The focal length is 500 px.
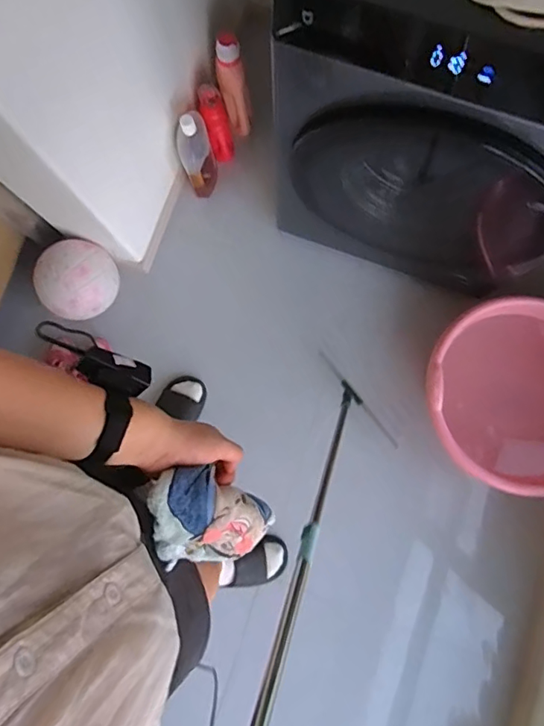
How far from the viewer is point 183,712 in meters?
1.373

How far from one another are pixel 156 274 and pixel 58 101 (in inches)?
26.01

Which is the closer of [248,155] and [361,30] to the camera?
[361,30]

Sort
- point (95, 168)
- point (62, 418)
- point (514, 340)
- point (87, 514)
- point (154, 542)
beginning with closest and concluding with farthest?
point (87, 514) < point (62, 418) < point (154, 542) < point (95, 168) < point (514, 340)

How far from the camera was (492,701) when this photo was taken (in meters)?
1.456

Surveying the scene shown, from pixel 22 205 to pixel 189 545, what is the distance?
2.971 feet

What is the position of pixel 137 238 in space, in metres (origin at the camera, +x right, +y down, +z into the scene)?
(-0.352, -0.328, 1.286)

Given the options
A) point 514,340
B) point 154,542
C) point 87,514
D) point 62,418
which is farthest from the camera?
point 514,340

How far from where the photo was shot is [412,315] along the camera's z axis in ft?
4.839

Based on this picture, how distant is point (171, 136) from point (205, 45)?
236mm

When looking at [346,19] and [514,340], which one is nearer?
[346,19]

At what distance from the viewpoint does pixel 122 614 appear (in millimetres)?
339

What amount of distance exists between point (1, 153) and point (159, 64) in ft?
1.180

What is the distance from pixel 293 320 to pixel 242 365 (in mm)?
209

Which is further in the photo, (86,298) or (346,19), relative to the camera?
(86,298)

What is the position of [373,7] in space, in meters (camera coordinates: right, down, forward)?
(0.128, -0.449, 0.600)

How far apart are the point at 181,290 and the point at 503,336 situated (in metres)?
0.918

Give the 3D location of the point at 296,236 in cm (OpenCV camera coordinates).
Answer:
(7.0, -36.2, 139.3)

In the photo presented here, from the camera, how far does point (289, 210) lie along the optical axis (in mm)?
1360

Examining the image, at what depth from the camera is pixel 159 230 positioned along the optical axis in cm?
131.6

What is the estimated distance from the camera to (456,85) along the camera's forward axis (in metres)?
0.630

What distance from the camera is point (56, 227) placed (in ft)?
3.903

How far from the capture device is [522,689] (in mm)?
1348
